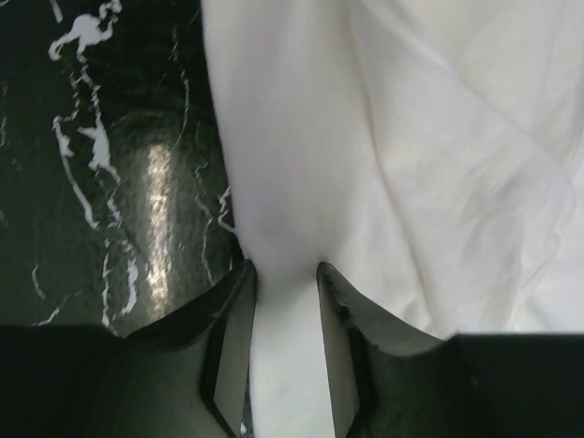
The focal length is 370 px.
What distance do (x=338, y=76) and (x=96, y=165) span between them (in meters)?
0.096

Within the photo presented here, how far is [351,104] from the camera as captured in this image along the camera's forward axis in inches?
5.32

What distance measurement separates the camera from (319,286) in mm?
139

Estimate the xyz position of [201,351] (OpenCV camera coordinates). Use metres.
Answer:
(-0.014, 0.020, 0.055)

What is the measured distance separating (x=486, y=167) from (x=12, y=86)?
0.582 feet

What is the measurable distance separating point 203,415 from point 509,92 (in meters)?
0.150

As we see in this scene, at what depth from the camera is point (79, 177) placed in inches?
5.47

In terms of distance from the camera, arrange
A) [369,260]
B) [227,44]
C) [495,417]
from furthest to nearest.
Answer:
1. [369,260]
2. [227,44]
3. [495,417]

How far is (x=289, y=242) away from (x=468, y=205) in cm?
7.5

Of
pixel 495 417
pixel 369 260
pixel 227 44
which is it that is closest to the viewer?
pixel 495 417

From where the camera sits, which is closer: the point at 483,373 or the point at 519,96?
the point at 483,373

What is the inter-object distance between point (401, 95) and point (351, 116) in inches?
0.75

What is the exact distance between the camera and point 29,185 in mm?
138

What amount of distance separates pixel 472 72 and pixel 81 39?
5.52 inches

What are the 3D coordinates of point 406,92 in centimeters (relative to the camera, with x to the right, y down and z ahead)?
(4.1, -4.6, 13.2)

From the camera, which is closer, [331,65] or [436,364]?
[436,364]

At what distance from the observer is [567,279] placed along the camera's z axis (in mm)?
168

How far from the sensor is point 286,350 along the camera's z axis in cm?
16.5

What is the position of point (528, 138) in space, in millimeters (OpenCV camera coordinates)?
(94, -32, 145)

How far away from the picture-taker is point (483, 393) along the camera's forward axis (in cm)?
3.0

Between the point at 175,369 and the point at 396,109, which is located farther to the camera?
the point at 396,109

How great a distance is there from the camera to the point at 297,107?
5.27 inches

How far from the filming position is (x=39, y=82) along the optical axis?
127 millimetres
